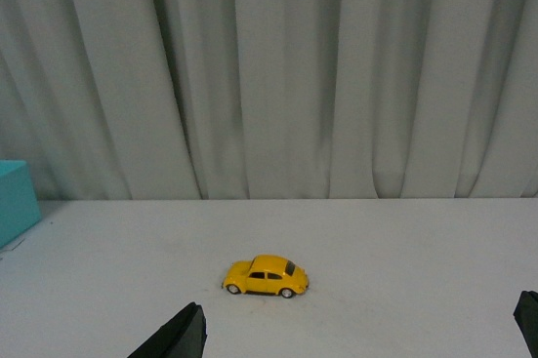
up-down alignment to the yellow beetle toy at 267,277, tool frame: down 22.2 cm
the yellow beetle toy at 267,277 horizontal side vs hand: left
